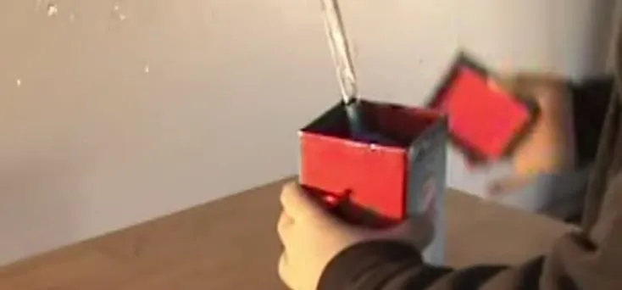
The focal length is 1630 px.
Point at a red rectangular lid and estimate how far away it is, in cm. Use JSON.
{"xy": [480, 112], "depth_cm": 176.9}
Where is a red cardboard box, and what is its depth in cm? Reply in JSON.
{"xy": [379, 167], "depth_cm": 111.6}
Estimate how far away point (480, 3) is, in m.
1.803
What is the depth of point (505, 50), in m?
1.861
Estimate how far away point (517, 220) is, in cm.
133.7
